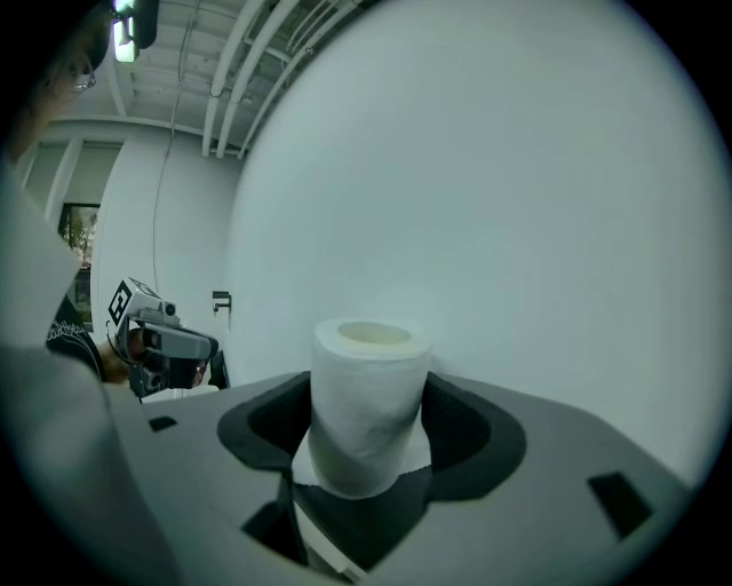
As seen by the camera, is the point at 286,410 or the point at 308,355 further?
the point at 308,355

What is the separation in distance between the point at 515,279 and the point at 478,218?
48 millimetres

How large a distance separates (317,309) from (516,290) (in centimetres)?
20.9

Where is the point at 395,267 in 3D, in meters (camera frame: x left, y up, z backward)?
(-0.024, 0.020, -0.146)

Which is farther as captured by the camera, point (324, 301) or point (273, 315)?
point (273, 315)

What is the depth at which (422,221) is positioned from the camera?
130mm

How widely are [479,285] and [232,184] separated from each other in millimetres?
2401

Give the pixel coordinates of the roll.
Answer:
[370,394]

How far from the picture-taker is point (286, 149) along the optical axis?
39.7cm

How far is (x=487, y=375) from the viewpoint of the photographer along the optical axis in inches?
3.64

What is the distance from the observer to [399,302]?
0.141m

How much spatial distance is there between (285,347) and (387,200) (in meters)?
0.289

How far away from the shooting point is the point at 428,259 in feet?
0.413

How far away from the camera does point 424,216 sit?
128 mm

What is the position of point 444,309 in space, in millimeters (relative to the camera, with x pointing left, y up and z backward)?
(-55, -13, -116)

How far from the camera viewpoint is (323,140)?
25.4 cm

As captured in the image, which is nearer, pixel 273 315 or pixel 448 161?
pixel 448 161

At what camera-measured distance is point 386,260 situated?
15.2 centimetres
